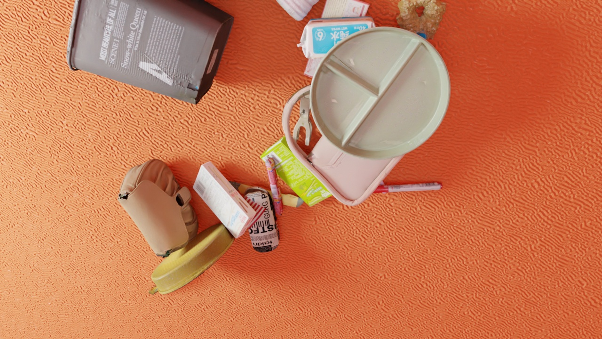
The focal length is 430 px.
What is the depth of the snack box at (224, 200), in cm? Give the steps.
Endpoints: (198, 171), (248, 227)
True size ≈ 16.0 cm
Size in pixels = √((248 − 198)² + (227 − 171)²) = 75 px
Distance = focal length × true size / size in pixels = 430 × 16.0 / 75 = 91.7 cm
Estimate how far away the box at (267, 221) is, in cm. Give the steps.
Endpoints: (255, 186), (267, 251)
True size ≈ 14.8 cm
Size in pixels = √((267 − 255)² + (251 − 186)²) = 66 px
Distance = focal length × true size / size in pixels = 430 × 14.8 / 66 = 96.4 cm
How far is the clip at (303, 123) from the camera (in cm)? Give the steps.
Endpoints: (307, 95), (297, 140)
True size ≈ 9.3 cm
Size in pixels = √((307 − 297)² + (140 − 95)²) = 46 px
Distance = focal length × true size / size in pixels = 430 × 9.3 / 46 = 86.9 cm
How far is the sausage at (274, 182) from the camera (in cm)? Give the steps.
Endpoints: (268, 156), (280, 215)
True size ≈ 12.7 cm
Size in pixels = √((280 − 268)² + (215 − 156)²) = 60 px
Distance = focal length × true size / size in pixels = 430 × 12.7 / 60 = 91.0 cm
